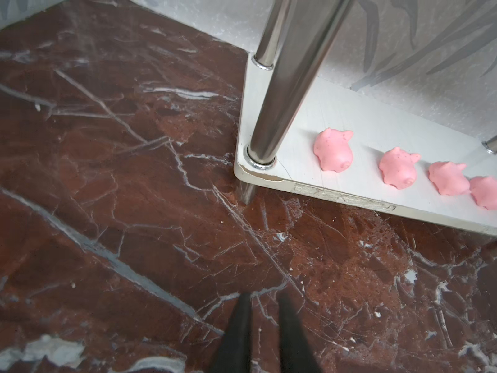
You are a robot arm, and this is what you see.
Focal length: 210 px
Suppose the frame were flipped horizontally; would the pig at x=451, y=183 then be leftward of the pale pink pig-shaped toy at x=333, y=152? yes
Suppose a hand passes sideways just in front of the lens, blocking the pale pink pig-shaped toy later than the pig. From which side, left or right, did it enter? right
